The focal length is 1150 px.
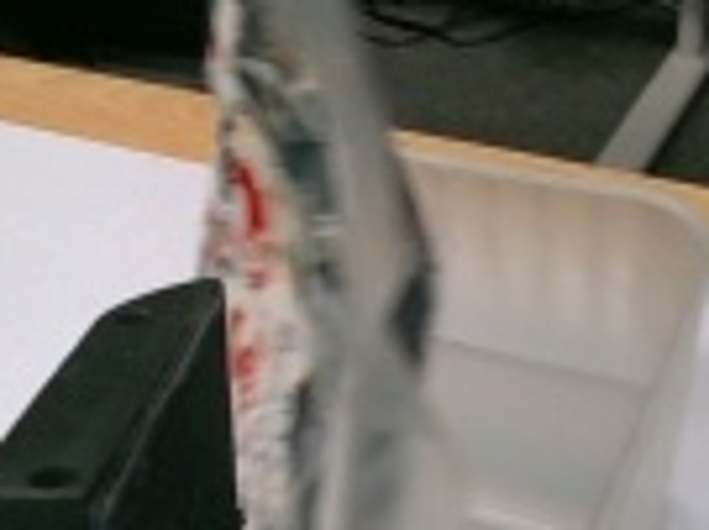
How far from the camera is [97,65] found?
73.01 inches

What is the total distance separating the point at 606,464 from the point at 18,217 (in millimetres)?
274

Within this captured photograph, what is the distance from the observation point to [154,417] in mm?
78

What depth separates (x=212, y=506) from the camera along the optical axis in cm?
9.0

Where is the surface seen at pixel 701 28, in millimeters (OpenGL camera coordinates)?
(527, 358, -1698)

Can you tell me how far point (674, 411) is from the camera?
28.3 centimetres

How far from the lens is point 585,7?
193.9 centimetres

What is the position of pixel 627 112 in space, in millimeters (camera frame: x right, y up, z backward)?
(409, 226, -1678)

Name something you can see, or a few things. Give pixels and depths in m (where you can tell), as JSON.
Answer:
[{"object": "container", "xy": [596, 411], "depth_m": 0.278}, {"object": "bag", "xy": [301, 338]}]

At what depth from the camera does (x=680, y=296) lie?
285 millimetres

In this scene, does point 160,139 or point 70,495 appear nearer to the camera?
point 70,495

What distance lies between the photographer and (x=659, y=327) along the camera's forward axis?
0.300m

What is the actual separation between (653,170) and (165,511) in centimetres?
153.6

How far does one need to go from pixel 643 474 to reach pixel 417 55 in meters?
1.667

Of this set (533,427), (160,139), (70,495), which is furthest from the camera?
(160,139)

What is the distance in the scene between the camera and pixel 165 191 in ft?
1.539
